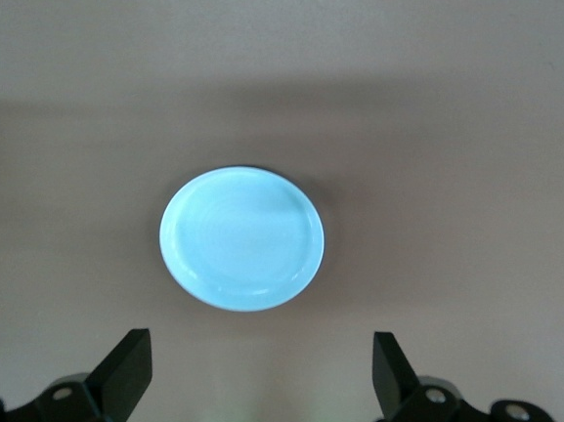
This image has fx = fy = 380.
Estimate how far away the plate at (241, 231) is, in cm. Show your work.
Physical size ≈ 18.7 cm
Edge pixels: (159, 238), (324, 238)
Apparent size = 324 - 159 = 165 px
Depth = focal length × physical size / apparent size = 380 × 18.7 / 165 = 43.1 cm
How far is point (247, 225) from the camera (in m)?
0.44
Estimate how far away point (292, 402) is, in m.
0.55
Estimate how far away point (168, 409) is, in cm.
55.7
